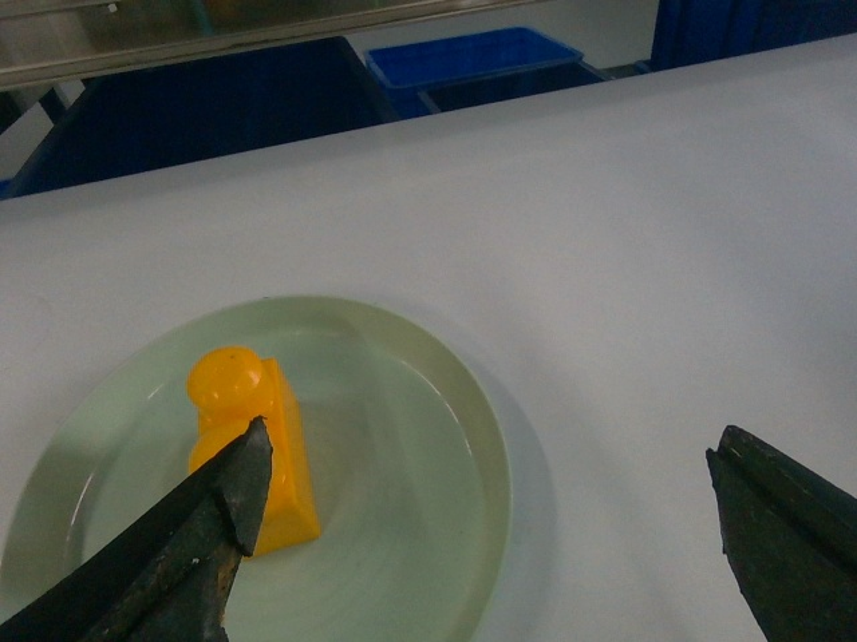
- Does the TCP fall short of the plate at (415, 443) after 2.1 inches along its heading?
A) No
B) Yes
- B) Yes
- Operator check: the plate at (415, 443) left or right of TCP?
A) right
B) left
- B) left
